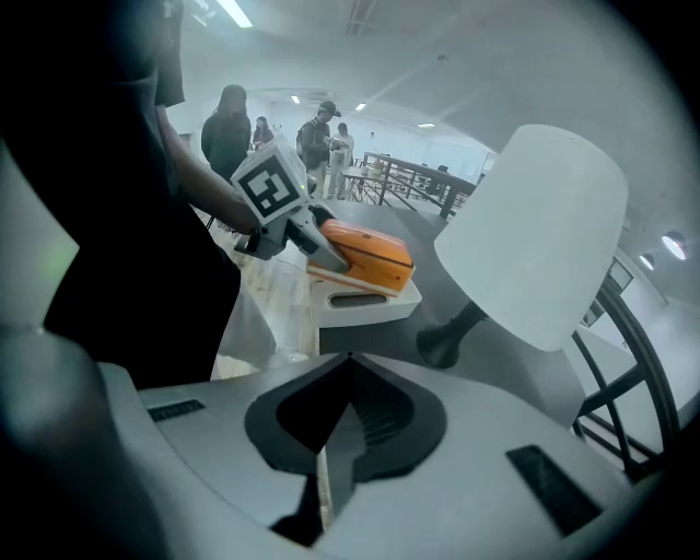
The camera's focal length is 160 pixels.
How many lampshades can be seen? There is one lampshade in view.
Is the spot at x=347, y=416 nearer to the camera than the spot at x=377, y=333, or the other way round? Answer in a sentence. For the spot at x=377, y=333 versus the spot at x=347, y=416, closer to the camera is the spot at x=347, y=416.
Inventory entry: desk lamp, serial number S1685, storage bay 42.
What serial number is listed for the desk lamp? S1685
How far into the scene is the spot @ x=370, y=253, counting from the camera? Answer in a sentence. The distance from the camera to the spot @ x=370, y=253 is 236 millimetres.
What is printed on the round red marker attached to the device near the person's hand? The marker is square and black and white, not round and red.
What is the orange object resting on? The orange object is on top of a white box-like item with a slot in its front.
